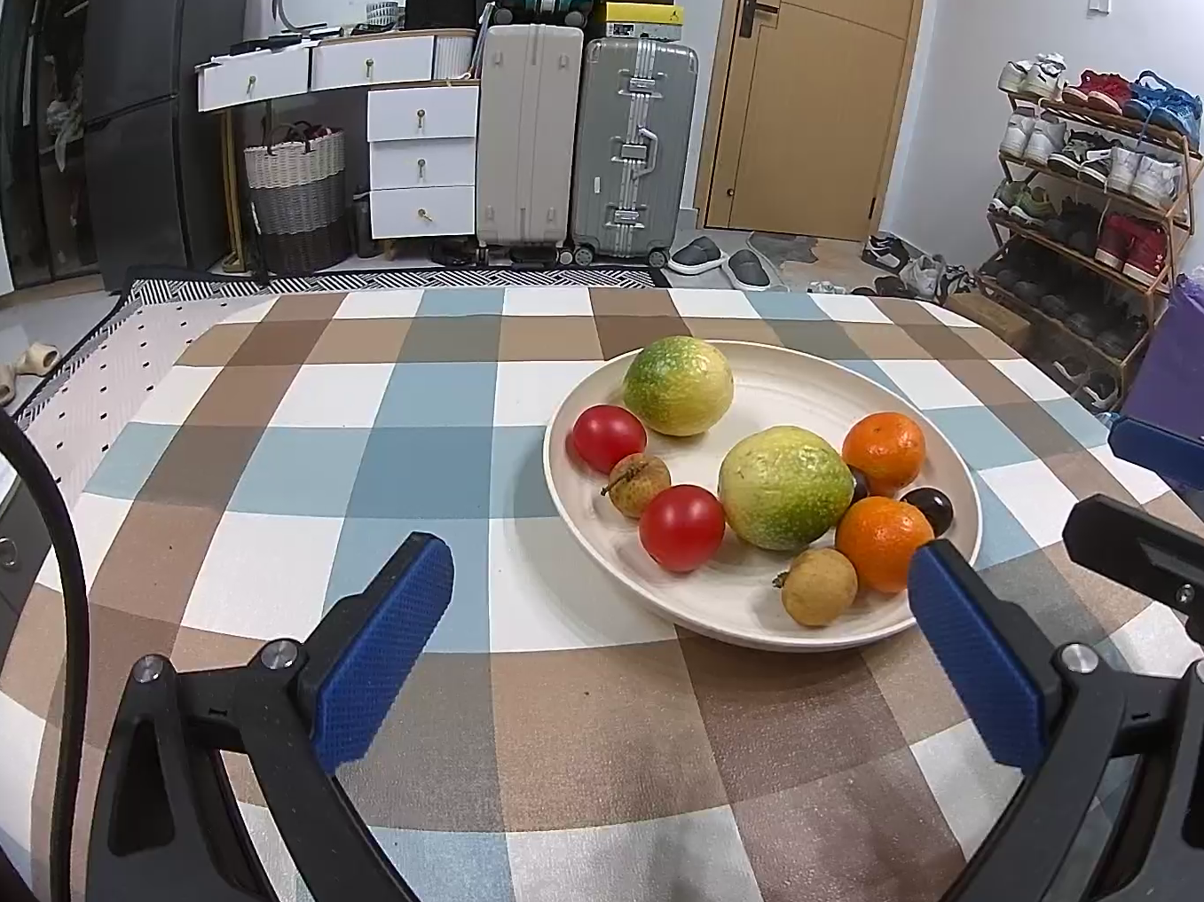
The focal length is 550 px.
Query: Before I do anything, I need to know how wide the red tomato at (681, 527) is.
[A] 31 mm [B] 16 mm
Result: A
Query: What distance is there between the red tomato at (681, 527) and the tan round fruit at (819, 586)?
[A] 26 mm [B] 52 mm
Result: B
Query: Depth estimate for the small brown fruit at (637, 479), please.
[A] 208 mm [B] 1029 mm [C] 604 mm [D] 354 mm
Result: A
